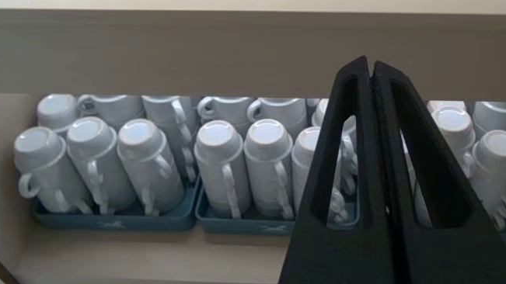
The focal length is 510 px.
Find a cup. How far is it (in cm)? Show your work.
Position in the image: (51, 182)
Opposite edges: (24, 131), (64, 212)
Span in pixels = √((64 - 24)² + (212 - 131)²) = 90 px
True span ≈ 14.4 cm
Depth = focal length × true span / span in pixels = 510 × 14.4 / 90 = 81.6 cm
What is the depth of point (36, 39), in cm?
44.0
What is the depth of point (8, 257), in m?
0.778
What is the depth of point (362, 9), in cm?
41.0
